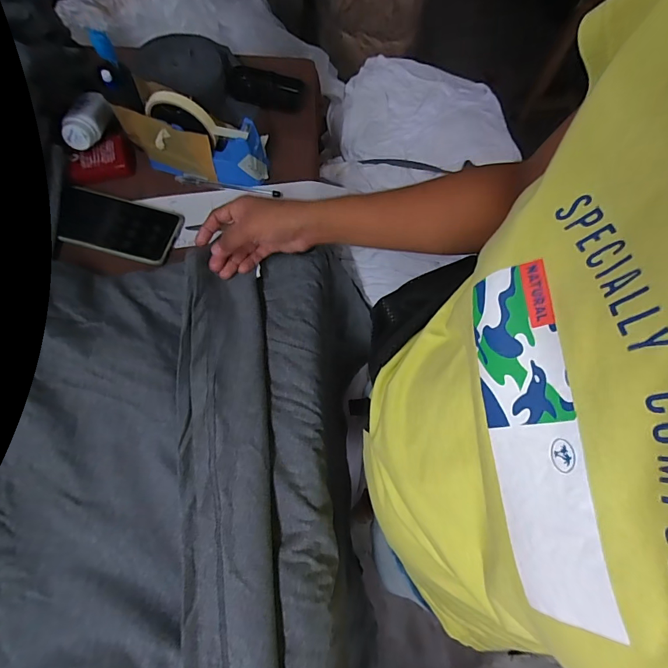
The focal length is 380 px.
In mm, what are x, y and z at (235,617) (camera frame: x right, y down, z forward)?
(-85, 245, 327)

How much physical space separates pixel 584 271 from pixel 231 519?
35.4 centimetres

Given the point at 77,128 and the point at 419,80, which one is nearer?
the point at 77,128

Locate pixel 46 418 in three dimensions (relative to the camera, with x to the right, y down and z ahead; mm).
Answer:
(-279, 82, 367)

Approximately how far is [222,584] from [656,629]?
1.078ft

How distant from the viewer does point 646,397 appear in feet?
0.456

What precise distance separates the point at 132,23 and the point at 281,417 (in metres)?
0.739

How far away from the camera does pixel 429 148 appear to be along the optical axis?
2.360 ft

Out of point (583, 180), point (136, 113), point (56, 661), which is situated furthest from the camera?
point (136, 113)

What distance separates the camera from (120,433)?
0.390 meters

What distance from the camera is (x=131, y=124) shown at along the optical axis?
18.80 inches

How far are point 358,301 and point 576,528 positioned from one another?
51.4 cm

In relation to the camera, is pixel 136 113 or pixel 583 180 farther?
pixel 136 113

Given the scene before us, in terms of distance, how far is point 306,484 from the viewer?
1.327 ft

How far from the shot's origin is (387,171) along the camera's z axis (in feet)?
2.315

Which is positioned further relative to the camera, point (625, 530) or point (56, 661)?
point (56, 661)

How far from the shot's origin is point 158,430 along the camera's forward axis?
0.397 meters

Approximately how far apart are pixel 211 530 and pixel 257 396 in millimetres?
135

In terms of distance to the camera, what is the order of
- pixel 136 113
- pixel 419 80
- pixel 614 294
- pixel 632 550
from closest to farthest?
1. pixel 632 550
2. pixel 614 294
3. pixel 136 113
4. pixel 419 80

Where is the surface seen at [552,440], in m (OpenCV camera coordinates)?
(0.094, 0.046, 0.162)

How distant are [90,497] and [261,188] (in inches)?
16.39

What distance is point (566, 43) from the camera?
1.293 meters

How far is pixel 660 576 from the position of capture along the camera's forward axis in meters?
0.121
